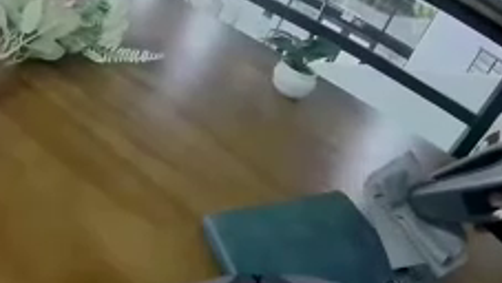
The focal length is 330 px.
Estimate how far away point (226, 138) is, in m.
0.326
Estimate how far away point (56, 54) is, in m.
0.295
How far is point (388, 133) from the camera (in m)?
0.500
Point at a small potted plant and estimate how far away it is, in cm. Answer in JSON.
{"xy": [293, 76], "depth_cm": 44.5}
